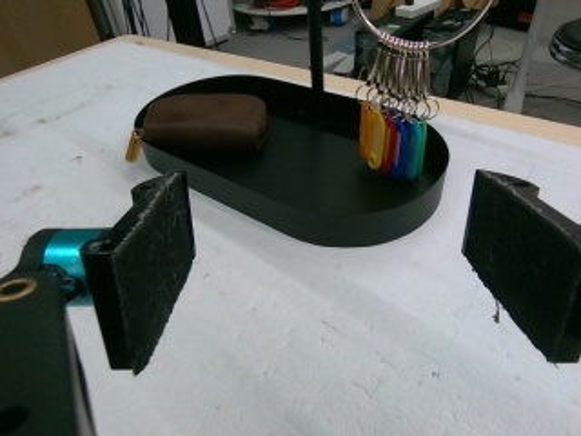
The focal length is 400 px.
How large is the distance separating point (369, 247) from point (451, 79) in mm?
1596

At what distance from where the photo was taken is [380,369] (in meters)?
0.201

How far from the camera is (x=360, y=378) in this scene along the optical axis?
0.198m

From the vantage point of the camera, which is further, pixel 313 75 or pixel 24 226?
pixel 313 75

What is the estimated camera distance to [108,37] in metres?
1.958

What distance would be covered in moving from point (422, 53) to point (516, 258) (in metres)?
0.201

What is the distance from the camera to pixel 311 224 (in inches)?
10.26

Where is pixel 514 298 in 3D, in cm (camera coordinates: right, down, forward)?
(5.3, 1.9, 9.1)

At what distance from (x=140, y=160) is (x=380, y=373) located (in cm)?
28.9

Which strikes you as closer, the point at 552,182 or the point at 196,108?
the point at 552,182

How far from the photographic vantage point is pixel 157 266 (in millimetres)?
90

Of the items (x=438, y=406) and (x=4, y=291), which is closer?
(x=4, y=291)

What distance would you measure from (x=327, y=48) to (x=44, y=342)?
2.583m

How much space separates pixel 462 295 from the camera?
230 mm

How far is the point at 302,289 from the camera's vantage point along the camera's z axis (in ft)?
0.798

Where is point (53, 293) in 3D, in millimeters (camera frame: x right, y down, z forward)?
(-40, 13, 67)

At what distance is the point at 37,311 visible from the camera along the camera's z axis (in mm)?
63

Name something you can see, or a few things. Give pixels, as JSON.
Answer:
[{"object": "metal ring", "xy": [420, 22]}]
